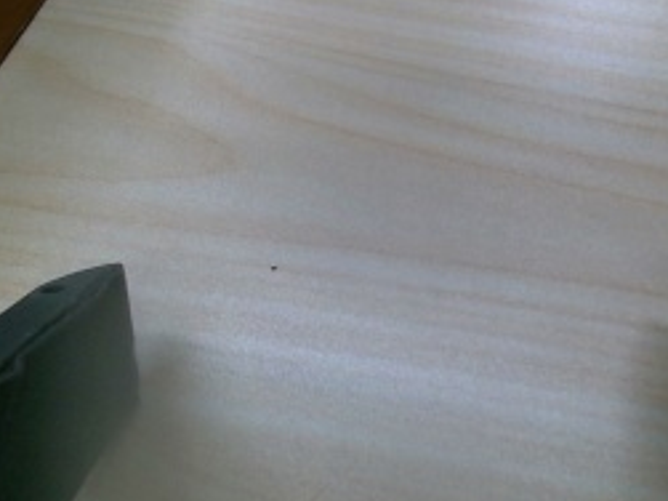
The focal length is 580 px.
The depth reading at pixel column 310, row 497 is 9.3 centimeters.
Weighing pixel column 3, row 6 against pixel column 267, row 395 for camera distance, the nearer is pixel column 267, row 395.
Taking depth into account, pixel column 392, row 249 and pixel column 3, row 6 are 10.4 centimeters apart.
